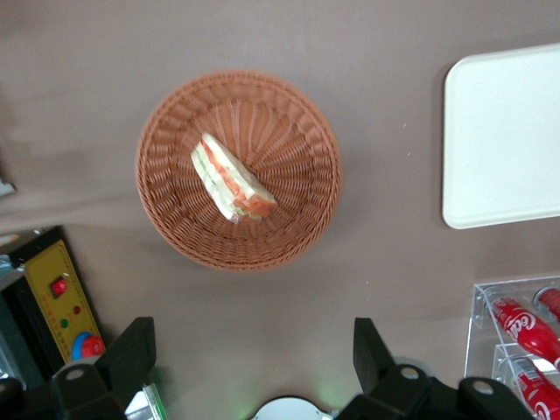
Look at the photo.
fingers-to-reddish-brown wicker basket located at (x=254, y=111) vertical offset, tool frame (millimetres): 145 up
the reddish-brown wicker basket forward distance from tips along the gripper's axis (millimetres): 363
left or right from the gripper to the reddish-brown wicker basket: left
